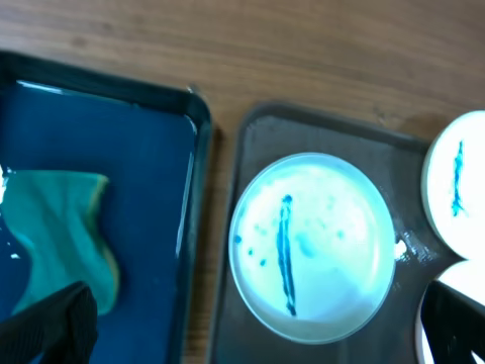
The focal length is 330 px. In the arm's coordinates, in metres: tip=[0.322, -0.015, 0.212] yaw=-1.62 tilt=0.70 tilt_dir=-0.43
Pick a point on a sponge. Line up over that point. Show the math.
Sponge: at (51, 198)
Where the gripper would land: (188, 262)
Gap right in the picture: about -0.107 m
Gap up in the picture: about 0.048 m
Picture right, in the arm's axes = (cos(yaw), sin(yaw)) = (cos(-1.62), sin(-1.62)) = (-0.049, -0.999)
Picture up, in the arm's axes = (-sin(yaw), cos(yaw)) = (0.999, -0.049)
Move = gap right * picture right + gap up * picture up = -0.107 * (-0.049, -0.999) + 0.048 * (0.999, -0.049) = (0.053, 0.105) m
New position = tip + move = (0.322, -0.015) + (0.053, 0.105) = (0.375, 0.090) m
Distance to move = sqrt(0.053^2 + 0.105^2) = 0.118 m
Already lined up (within 0.02 m)? 0.118 >= 0.02, so no
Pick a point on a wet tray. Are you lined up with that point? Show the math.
Wet tray: at (284, 129)
Where the gripper would land: (188, 262)
Gap right in the picture: about 0.097 m
Gap up in the picture: about 0.138 m
Picture right, in the arm's axes = (cos(yaw), sin(yaw)) = (cos(-1.62), sin(-1.62)) = (-0.049, -0.999)
Picture up, in the arm's axes = (-sin(yaw), cos(yaw)) = (0.999, -0.049)
Move = gap right * picture right + gap up * picture up = 0.097 * (-0.049, -0.999) + 0.138 * (0.999, -0.049) = (0.133, -0.104) m
New position = tip + move = (0.322, -0.015) + (0.133, -0.104) = (0.455, -0.119) m
Distance to move = sqrt(0.133^2 + (-0.104)^2) = 0.169 m
Lined up (within 0.02 m)? 0.169 >= 0.02, so no
